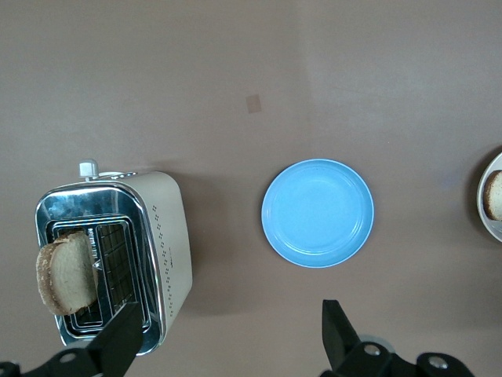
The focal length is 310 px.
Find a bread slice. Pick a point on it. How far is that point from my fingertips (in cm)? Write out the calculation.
Where the fingertips would meet: pixel (234, 306), depth ≈ 16.4 cm
Bread slice: pixel (67, 278), depth ≈ 37.7 cm
Forward = object depth - fingertip depth = 37.7 - 16.4 = 21.3 cm
Right of the fingertips ≈ -22.3 cm
Down from the fingertips ≈ 4.6 cm
Distance = √(forward² + right² + down²) = √(21.3² + (-22.3)² + 4.6²) = 31.2 cm
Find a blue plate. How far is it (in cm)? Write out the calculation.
Pixel: (318, 210)
Opposite edges: (262, 213), (373, 213)
Apparent size = 373 - 262 = 111 px
Physical size ≈ 19.8 cm
Distance from the camera = focal length · physical size / apparent size = 310 · 19.8 / 111 = 55.3 cm
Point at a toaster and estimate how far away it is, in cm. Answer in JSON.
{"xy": [129, 214], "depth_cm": 38.5}
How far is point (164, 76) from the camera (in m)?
0.534
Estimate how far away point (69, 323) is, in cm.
41.3
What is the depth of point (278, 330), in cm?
60.2
